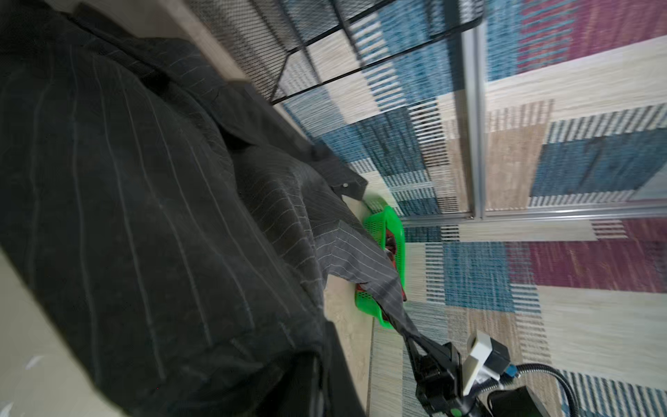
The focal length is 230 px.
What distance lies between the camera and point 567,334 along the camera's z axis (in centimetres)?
63.7

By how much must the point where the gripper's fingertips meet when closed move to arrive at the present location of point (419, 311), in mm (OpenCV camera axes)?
(367, 328, 760)

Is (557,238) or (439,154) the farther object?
(557,238)

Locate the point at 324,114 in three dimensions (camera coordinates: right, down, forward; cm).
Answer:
(1.1, -20.5, 58.9)

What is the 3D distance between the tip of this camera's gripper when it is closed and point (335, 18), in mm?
443

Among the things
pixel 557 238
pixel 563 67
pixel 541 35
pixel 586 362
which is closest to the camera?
pixel 541 35

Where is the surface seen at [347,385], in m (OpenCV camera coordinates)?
(0.008, 0.048, 0.065)

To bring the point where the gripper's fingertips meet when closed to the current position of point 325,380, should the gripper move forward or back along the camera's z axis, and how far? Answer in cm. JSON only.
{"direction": "back", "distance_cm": 2.8}

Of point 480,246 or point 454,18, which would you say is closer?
point 454,18

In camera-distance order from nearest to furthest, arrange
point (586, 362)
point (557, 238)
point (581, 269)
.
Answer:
point (586, 362) < point (581, 269) < point (557, 238)

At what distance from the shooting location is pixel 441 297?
32.90 inches

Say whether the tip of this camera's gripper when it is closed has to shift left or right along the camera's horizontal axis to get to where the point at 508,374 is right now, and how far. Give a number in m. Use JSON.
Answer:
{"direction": "right", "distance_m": 0.281}

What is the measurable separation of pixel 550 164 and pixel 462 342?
554 millimetres

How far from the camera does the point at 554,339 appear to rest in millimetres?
647

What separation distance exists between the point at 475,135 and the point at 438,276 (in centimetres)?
54.1

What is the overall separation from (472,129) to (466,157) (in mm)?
153

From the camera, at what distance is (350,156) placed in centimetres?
71.7

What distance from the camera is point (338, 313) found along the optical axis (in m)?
0.670

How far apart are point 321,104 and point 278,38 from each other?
168 mm

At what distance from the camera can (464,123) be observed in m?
0.539

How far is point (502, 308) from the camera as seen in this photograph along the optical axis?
73.2 centimetres

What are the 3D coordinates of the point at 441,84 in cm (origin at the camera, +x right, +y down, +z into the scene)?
(24.4, -22.1, 46.9)

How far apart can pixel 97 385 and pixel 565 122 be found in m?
0.733

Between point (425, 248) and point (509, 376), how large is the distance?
2.000 feet

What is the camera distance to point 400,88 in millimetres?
493

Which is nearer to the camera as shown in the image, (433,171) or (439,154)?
(439,154)

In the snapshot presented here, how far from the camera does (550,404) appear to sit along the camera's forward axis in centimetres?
60.5
